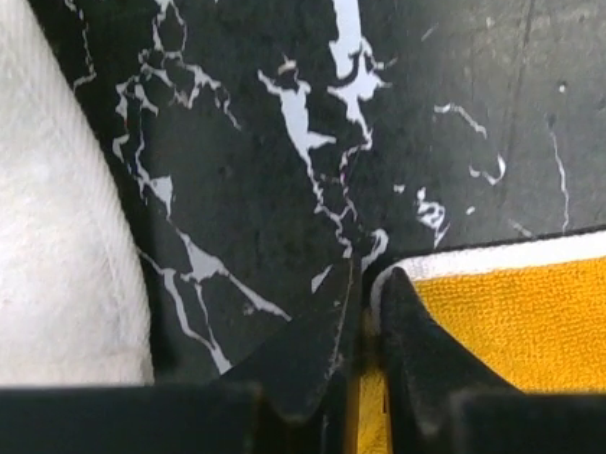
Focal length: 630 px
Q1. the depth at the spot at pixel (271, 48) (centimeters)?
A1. 14.0

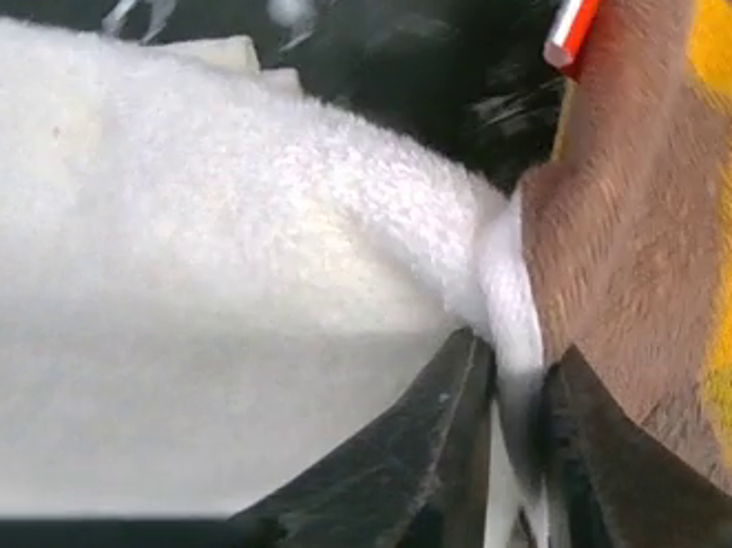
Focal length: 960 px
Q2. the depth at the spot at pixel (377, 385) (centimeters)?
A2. 17.3

